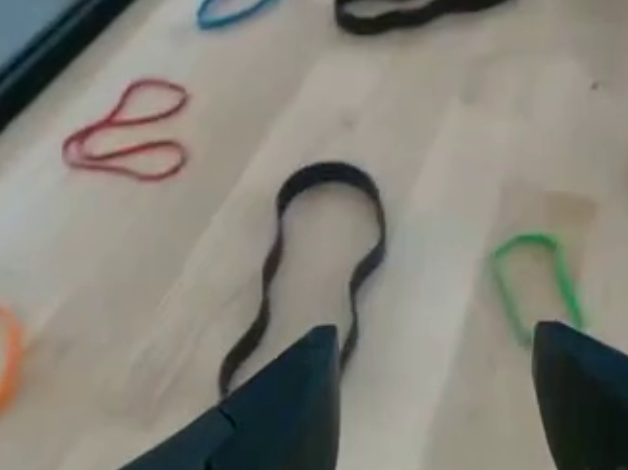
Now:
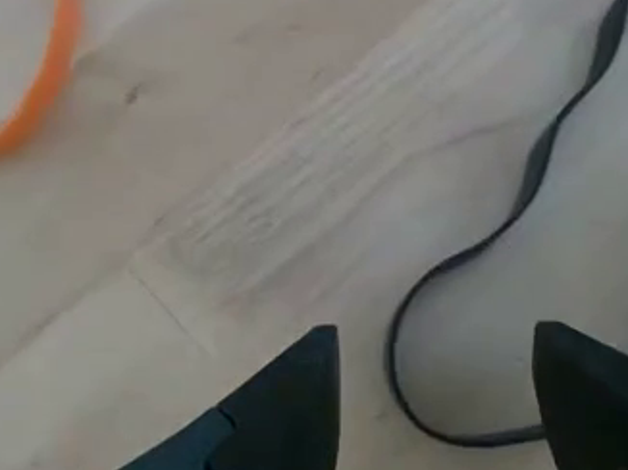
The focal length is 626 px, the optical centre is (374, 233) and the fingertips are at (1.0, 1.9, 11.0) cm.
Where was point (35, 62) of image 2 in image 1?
[3, 359]
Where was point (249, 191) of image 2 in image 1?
[136, 368]
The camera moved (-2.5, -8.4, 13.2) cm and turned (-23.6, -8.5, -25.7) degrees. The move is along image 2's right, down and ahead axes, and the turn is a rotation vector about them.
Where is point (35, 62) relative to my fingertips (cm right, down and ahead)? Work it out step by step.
Match in image 1: (3, 359)
Lens distortion: small
With the camera's turn undone = (3, 359) rotated by (23.6, 8.5, 25.7) degrees = (142, -46)
Disparity in y = -46 - 62 = -108 px
Pixels from centre = -46 - 233 = -279 px
Depth = (focal length * move down - pixels from centre * move ahead) / disparity = (626 * (-8.4) - (-279) * 13.2) / (-108) = (-5258.4 - (-3682.8)) / (-108) = -1575.6 / (-108) = 14.6 cm
Right of the camera = (x - centre x) * depth / focal length = (35 - 374) * 14.6 / 626 = -7.9 cm
Down from the camera = (y - centre y) * depth / focal length = (62 - 233) * 14.6 / 626 = -4.0 cm
Offset = (right, down, depth) - fingertips = (-7.9, -4.0, 14.6) - (1.0, 1.9, 11.0) = (-8.9, -5.9, 3.6) cm
Would closing now pinch that exact spot? no
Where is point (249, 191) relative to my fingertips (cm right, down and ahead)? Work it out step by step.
Match in image 1: (136, 368)
Lens distortion: small
With the camera's turn undone = (136, 368) rotated by (23.6, 8.5, 25.7) degrees = (254, 19)
Disparity in y = 19 - 191 = -172 px
Pixels from centre = 19 - 233 = -214 px
Depth = (focal length * move down - pixels from centre * move ahead) / disparity = (626 * (-8.4) - (-214) * 13.2) / (-172) = (-5258.4 - (-2824.8)) / (-172) = -2433.6 / (-172) = 14.1 cm
Right of the camera = (x - centre x) * depth / focal length = (249 - 374) * 14.1 / 626 = -2.8 cm
Down from the camera = (y - centre y) * depth / focal length = (191 - 233) * 14.1 / 626 = -0.9 cm
Offset = (right, down, depth) - fingertips = (-2.8, -0.9, 14.1) - (1.0, 1.9, 11.0) = (-3.8, -2.8, 3.1) cm
Would closing now pinch that exact spot? no
